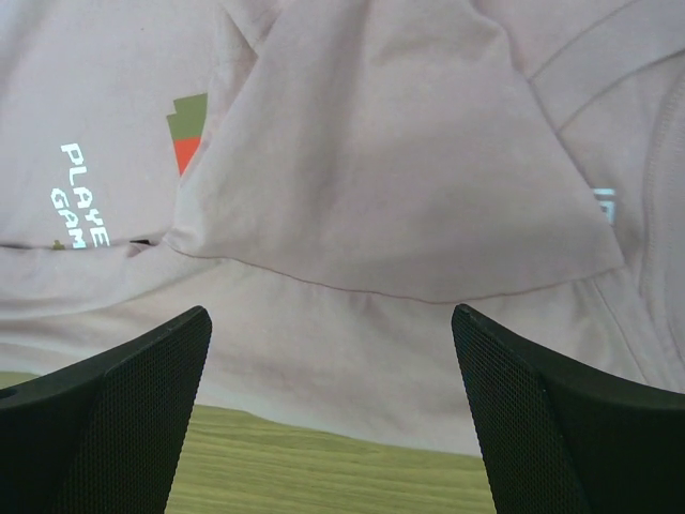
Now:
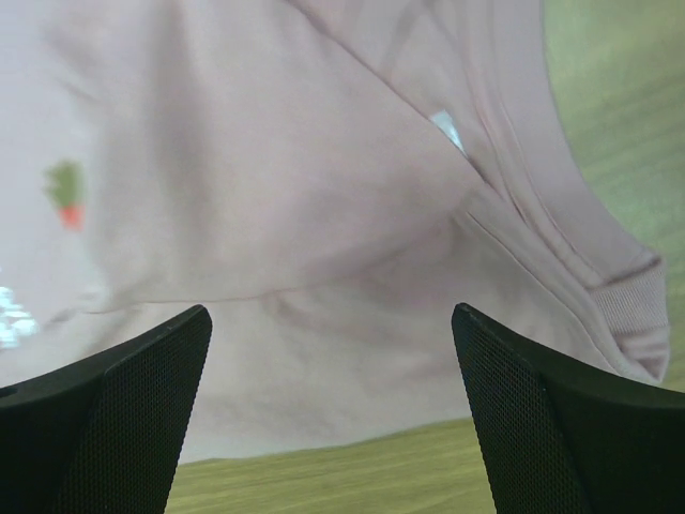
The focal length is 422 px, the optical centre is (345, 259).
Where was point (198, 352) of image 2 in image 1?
on the gripper
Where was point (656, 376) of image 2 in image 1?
out of view
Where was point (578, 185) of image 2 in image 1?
out of view
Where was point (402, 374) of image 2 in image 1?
hidden
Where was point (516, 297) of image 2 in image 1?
hidden
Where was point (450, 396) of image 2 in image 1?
hidden
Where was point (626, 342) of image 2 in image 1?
out of view
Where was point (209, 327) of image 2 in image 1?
on the gripper
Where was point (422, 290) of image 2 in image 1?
hidden
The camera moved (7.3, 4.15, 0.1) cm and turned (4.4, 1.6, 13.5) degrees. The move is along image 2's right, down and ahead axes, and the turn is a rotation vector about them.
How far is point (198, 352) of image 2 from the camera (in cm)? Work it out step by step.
In image 1: it moves with the camera, so can't triangulate
Estimated depth ≈ 13.8 cm
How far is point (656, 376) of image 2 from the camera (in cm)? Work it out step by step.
In image 1: out of view, so can't triangulate
Estimated depth ≈ 17.9 cm
